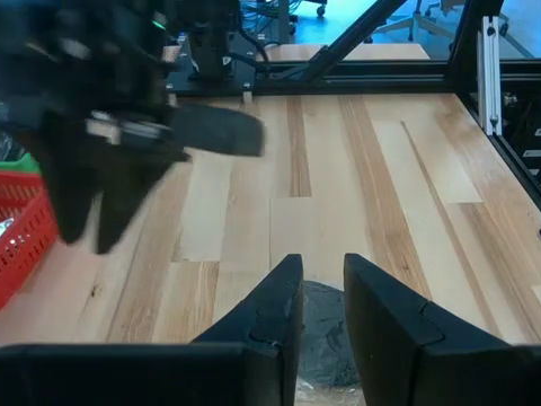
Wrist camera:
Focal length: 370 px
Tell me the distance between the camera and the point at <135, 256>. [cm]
33.5 cm
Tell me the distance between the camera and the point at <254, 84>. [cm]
52.4 cm
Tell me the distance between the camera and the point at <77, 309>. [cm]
30.0 cm
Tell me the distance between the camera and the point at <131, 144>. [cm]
19.0 cm
